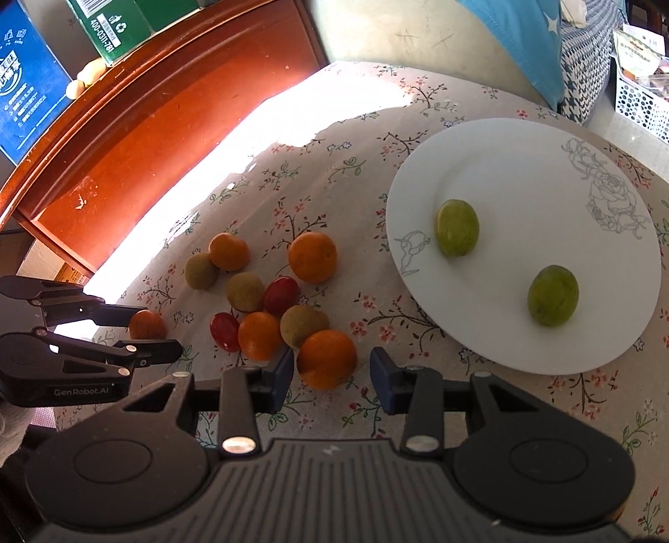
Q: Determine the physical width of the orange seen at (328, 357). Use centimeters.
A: 3.3 cm.
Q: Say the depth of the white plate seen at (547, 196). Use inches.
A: 7.0 in.
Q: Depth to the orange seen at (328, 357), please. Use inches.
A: 6.1 in.
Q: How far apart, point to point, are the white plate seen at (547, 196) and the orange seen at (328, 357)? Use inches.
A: 7.3 in.
